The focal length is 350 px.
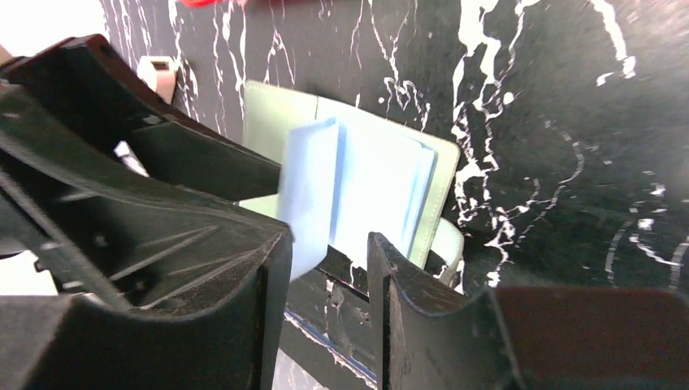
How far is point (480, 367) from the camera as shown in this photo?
43 millimetres

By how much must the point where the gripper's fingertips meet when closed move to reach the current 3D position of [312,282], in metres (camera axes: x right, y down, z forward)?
(-0.020, 0.055, 0.155)

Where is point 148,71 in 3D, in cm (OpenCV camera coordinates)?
(-21.0, -13.5, 37.3)

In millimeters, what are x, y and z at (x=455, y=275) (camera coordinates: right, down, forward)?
(63, 43, 199)

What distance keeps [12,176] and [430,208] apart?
0.574 feet

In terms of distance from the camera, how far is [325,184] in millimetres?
211

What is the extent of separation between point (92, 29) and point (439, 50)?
58.3cm

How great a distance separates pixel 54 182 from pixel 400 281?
0.128 meters

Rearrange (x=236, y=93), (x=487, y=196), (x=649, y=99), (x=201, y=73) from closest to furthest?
(x=649, y=99), (x=487, y=196), (x=236, y=93), (x=201, y=73)

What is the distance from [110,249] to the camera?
147 mm

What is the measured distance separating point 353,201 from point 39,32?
1.808 feet

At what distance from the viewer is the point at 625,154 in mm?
133

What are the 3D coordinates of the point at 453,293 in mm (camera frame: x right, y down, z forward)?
(25, 22, 81)

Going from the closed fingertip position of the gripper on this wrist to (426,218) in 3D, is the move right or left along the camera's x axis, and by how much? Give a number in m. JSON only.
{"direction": "right", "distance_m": 0.053}

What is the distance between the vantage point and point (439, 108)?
0.597 ft

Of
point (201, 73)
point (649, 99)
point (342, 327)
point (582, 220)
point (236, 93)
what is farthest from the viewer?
point (201, 73)

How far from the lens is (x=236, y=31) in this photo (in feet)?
0.945

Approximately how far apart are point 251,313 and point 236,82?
26.0 cm

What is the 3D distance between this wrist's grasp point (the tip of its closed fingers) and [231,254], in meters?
0.048

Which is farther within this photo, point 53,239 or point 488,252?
point 488,252

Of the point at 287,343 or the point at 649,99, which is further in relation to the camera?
the point at 287,343

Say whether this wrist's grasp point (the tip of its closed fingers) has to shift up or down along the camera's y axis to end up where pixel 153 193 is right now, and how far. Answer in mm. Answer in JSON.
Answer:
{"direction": "up", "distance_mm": 19}

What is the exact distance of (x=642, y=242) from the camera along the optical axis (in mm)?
136

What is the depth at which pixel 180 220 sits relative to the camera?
0.488ft

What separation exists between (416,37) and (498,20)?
4.2cm

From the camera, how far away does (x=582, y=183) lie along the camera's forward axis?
14.5cm

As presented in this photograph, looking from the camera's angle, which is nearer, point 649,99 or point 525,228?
point 649,99
